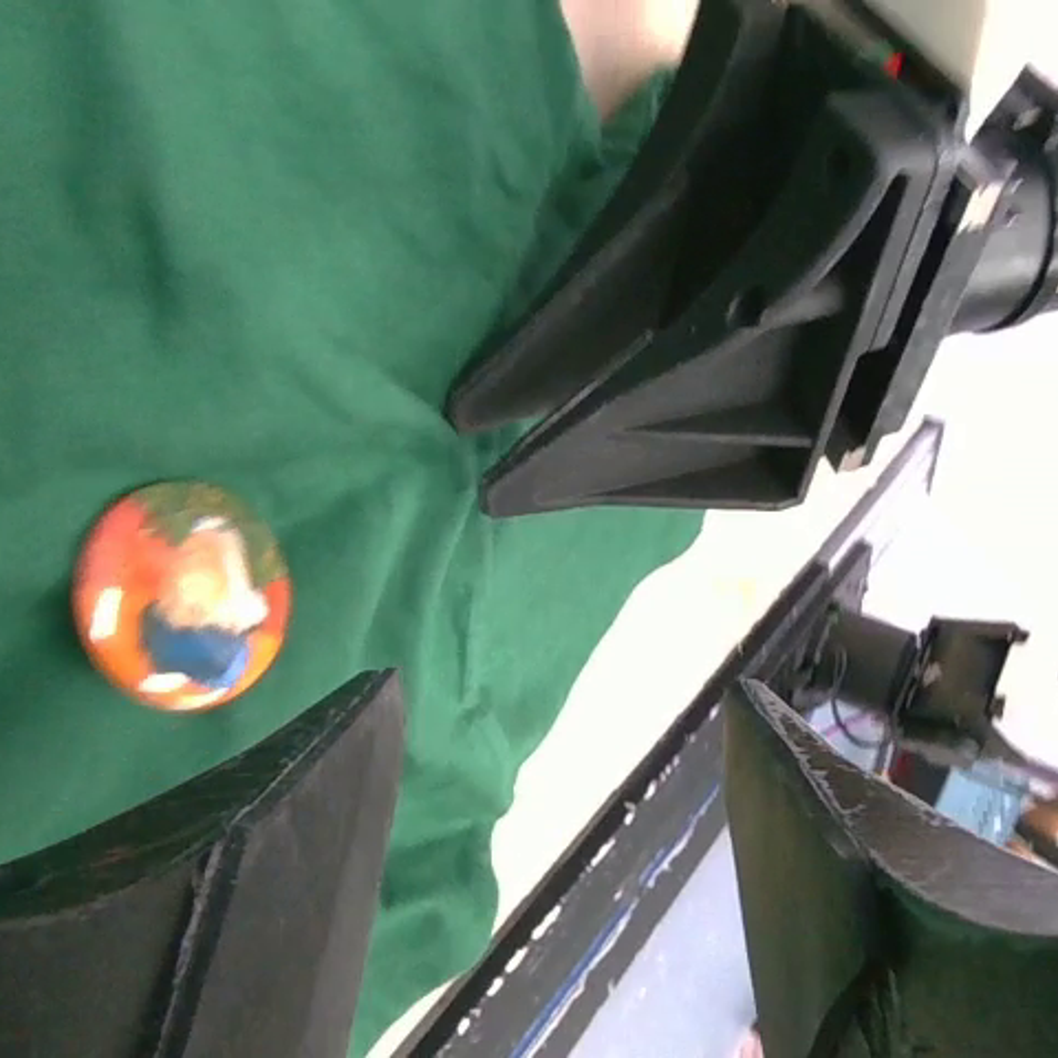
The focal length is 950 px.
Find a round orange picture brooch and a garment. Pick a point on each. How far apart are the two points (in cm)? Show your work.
Round orange picture brooch: at (179, 585), depth ≈ 18.0 cm
Garment: at (100, 247), depth ≈ 15.4 cm
Offset across the image ≈ 5.6 cm
Depth offset = 18.0 − 15.4 = 2.6 cm
Distance = √(offset across the image² + depth offset²) = √(5.6² + 2.6²) = 6.2 cm
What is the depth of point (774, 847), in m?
0.104
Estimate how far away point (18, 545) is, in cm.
15.7
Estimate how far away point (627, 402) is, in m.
0.216
